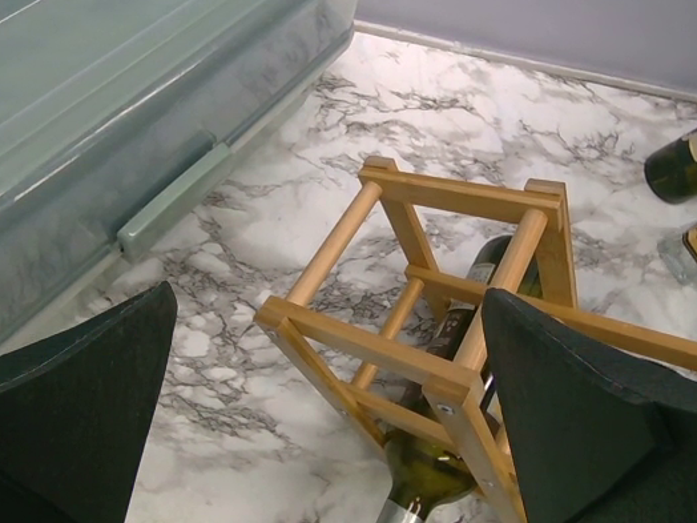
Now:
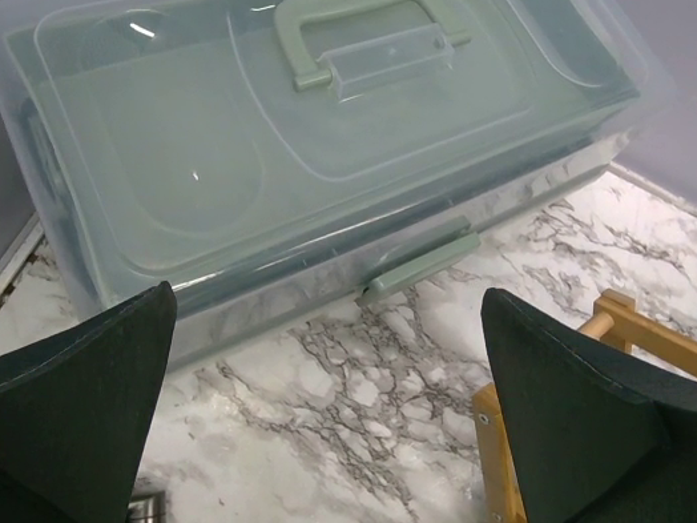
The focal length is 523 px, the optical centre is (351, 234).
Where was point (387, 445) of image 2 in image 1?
[236, 384]
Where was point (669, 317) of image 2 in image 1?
[474, 159]
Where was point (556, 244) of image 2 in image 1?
[348, 125]
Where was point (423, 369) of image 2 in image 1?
[249, 297]
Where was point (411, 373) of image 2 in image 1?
[238, 305]
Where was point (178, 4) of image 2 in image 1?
out of view
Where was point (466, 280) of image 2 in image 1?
[266, 193]
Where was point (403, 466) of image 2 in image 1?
[259, 397]
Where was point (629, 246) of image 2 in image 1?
[420, 105]
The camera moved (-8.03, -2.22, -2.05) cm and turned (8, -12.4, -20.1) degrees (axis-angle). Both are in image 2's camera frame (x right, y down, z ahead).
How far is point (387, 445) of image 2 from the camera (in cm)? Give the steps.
Match in image 1: (236, 384)
Lens distortion: small
Corrected for the turn = (236, 384) rotated by (-8, 12.4, 20.1) degrees = (289, 428)
Disparity in x = 289 − 387 = -98 px
Pixels from centre = 289 − 351 = -62 px
Depth = (focal length × move right − pixels from centre × move ahead) / disparity = (523 × (-8.03) − (-62) × (-2.05)) / (-98) = (-4199.69 − 127.1) / (-98) = -4326.79 / (-98) = 44.2 cm
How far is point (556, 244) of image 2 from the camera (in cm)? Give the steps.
Match in image 1: (348, 125)
Lens distortion: small
Corrected for the turn = (348, 125) rotated by (-8, 12.4, 20.1) degrees = (485, 222)
Disparity in x = 485 − 556 = -71 px
Pixels from centre = 485 − 351 = 134 px
Depth = (focal length × move right − pixels from centre × move ahead) / disparity = (523 × (-8.03) − 134 × (-2.05)) / (-71) = (-4199.69 − (-274.7)) / (-71) = -3924.99 / (-71) = 55.3 cm
